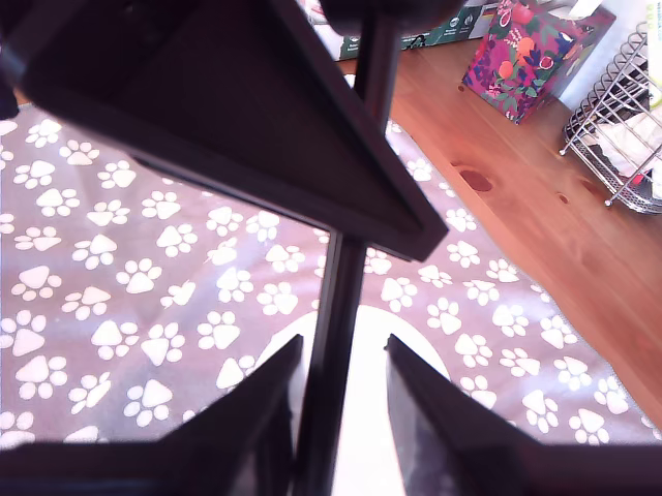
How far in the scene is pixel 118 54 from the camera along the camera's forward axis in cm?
8.0

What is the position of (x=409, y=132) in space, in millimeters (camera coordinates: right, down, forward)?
(83, -138, 551)

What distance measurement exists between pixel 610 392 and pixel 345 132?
1.342 feet

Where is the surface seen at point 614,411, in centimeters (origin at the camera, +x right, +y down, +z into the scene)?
(23.3, 13.6, 39.6)

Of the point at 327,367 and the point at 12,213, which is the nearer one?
the point at 327,367

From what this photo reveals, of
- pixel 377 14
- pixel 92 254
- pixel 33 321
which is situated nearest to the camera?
pixel 377 14

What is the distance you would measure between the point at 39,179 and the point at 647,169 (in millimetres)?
601

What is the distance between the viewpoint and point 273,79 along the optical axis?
0.097 meters

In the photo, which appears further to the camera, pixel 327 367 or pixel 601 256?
pixel 601 256

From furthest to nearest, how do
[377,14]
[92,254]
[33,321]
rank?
1. [92,254]
2. [33,321]
3. [377,14]

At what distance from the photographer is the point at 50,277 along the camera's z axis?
363 mm

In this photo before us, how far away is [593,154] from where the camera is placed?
0.547 metres

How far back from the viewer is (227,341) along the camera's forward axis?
364mm

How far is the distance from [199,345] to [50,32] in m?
0.316

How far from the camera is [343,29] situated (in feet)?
0.347

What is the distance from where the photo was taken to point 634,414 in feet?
1.303

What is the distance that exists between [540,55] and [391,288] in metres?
0.335

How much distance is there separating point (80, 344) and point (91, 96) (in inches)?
12.29

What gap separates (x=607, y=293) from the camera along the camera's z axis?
47.1 centimetres

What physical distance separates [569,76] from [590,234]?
0.737 ft

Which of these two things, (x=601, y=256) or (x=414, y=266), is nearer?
(x=414, y=266)

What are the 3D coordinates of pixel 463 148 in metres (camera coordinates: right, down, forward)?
(0.149, -0.121, 0.555)

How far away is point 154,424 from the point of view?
321mm
